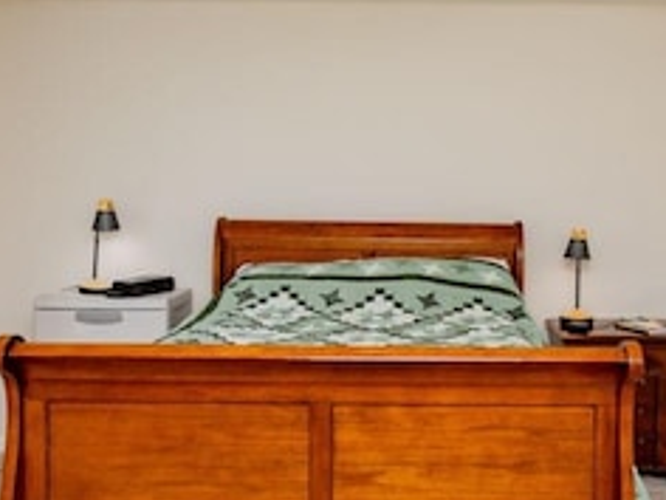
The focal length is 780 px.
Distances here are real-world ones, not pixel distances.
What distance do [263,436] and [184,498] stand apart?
256mm

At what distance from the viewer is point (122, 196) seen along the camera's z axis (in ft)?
14.1

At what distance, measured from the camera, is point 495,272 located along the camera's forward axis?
375cm

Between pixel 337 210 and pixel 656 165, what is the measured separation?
5.72 ft

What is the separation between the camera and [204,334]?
10.6ft

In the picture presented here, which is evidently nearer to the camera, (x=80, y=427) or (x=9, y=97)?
(x=80, y=427)

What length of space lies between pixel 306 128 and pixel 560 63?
1.42 m

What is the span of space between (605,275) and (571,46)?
125cm

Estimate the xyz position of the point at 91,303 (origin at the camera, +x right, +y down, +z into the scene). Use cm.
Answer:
(-114, 25, 390)

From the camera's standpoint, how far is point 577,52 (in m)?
4.05

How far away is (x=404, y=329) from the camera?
3.37 m

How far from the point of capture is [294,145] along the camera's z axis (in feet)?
13.9

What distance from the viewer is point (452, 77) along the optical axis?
413cm

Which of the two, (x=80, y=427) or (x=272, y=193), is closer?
(x=80, y=427)

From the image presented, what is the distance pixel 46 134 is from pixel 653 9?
10.9 feet

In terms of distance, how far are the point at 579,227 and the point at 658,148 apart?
0.61 meters

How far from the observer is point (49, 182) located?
4333mm

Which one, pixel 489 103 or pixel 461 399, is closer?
pixel 461 399

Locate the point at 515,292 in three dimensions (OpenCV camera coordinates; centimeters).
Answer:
(89, 20, 369)

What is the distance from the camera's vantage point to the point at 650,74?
4.02m

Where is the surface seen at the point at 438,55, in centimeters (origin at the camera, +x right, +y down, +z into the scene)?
(59, -106, 412)
